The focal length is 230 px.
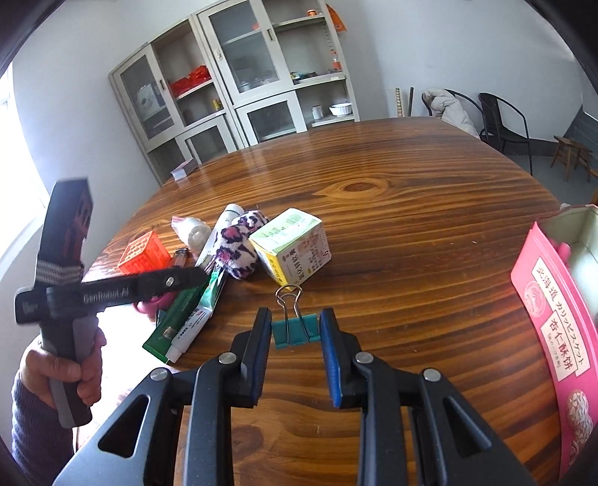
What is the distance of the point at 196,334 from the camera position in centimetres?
18.6

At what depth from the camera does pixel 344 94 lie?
1462mm

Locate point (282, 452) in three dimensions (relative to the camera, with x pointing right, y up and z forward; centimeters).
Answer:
(-0.7, -12.3, 10.4)

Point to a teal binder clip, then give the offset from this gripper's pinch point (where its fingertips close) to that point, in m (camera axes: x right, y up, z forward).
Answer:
(295, 332), offset (0.000, -0.001, -0.021)

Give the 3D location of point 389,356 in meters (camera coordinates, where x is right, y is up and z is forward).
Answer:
(0.065, -0.068, 0.135)

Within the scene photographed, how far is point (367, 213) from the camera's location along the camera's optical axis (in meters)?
0.255

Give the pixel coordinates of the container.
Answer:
[577, 231]

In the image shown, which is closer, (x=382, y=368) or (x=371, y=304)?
(x=382, y=368)

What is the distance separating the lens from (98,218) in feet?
3.599

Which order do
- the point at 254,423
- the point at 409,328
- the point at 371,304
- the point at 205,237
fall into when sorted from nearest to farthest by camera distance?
the point at 254,423 < the point at 409,328 < the point at 371,304 < the point at 205,237

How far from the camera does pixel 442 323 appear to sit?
13.7 cm

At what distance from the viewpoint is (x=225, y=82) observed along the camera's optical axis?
3.875ft

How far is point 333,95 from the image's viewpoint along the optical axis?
58.03 inches

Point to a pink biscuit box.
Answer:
(557, 329)

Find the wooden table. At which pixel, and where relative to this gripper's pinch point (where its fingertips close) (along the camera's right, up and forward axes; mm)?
(411,239), offset (115, 52, 77)

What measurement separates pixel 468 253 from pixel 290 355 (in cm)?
18.3

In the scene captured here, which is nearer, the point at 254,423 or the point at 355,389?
the point at 355,389

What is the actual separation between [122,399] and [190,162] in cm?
75.7

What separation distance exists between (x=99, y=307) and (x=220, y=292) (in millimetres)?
128

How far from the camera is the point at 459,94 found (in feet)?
4.013

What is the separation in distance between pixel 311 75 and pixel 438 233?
1659 millimetres
